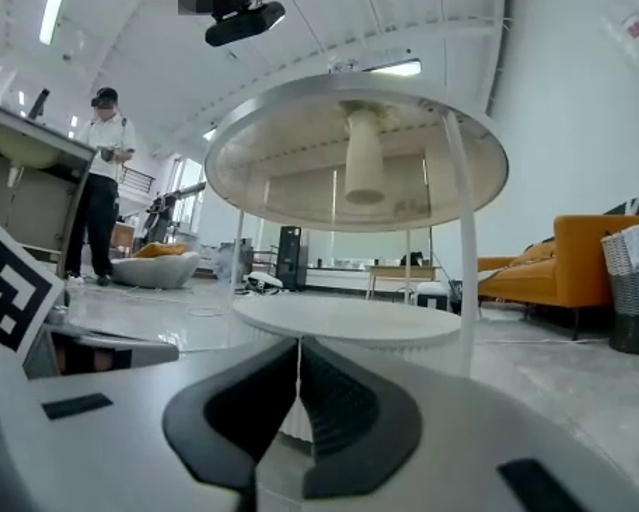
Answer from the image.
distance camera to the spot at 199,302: 4.5 ft.
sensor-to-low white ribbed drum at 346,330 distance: 0.8 ft.
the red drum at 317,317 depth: No red drum in view.
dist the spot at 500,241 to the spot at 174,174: 31.9 ft.
